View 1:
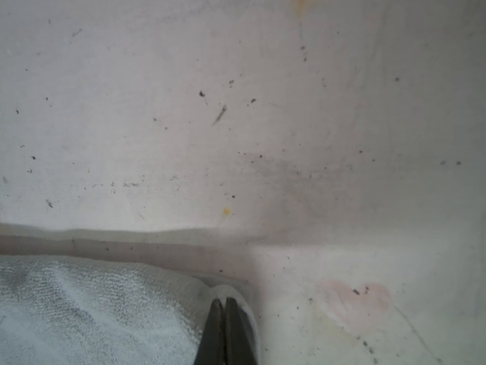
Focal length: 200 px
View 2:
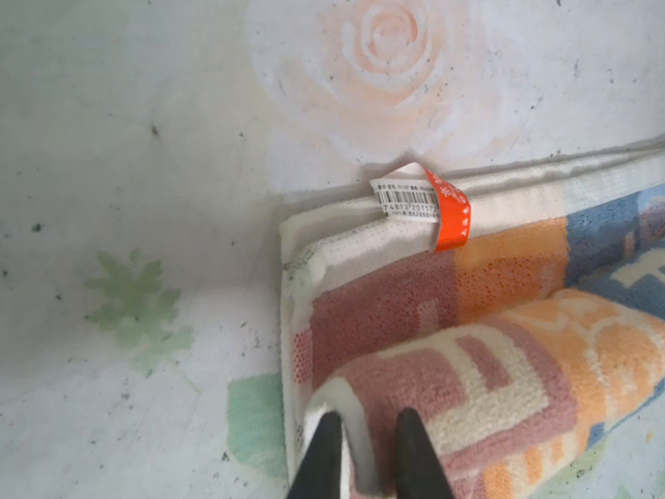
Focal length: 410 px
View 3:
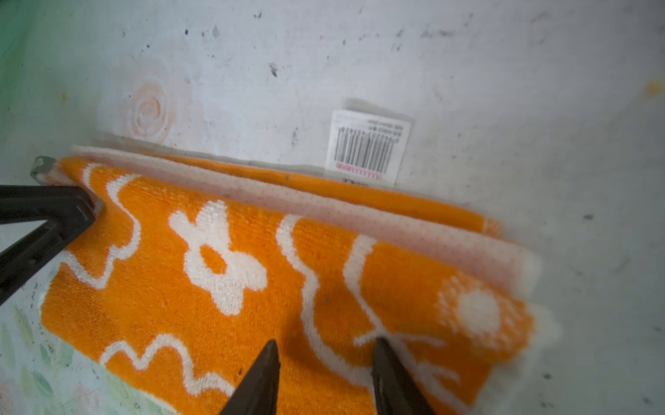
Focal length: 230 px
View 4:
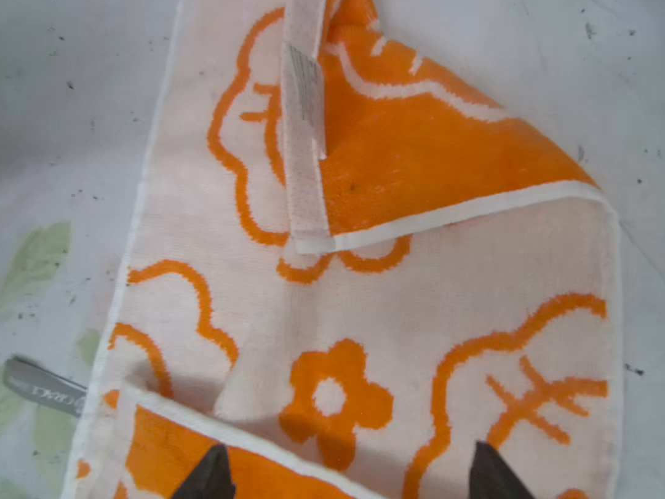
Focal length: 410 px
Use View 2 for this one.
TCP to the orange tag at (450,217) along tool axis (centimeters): 6.4
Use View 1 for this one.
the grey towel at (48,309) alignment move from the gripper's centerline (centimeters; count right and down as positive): -11.6, 3.8
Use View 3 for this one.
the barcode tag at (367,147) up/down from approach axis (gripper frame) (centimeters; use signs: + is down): -6.9
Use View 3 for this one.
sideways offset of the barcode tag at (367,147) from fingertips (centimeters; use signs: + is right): 1.8
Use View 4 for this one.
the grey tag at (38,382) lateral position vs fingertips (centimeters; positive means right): -16.1
